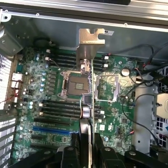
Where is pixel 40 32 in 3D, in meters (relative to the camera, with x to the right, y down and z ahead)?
(-0.088, -0.103, 0.270)

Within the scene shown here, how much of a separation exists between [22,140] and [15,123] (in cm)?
4.5

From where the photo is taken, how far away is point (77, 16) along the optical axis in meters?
0.215

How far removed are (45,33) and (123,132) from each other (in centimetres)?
28.9

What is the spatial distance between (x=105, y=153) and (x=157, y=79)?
26.3 centimetres

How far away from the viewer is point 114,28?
9.02 inches

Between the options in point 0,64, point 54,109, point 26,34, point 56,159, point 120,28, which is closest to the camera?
point 56,159

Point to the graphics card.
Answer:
[85, 103]

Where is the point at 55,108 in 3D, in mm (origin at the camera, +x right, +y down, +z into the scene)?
(-69, 62, 335)

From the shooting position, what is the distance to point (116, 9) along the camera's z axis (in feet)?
1.338

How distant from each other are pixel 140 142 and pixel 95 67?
22.1 centimetres

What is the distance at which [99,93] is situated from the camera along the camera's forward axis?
0.352 meters

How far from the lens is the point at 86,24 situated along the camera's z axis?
0.722 ft

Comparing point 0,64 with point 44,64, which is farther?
point 44,64

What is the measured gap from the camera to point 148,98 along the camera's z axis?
370 millimetres

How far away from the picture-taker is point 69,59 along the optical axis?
35.6 cm

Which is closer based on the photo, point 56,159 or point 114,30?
point 56,159

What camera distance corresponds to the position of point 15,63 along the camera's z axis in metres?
0.326
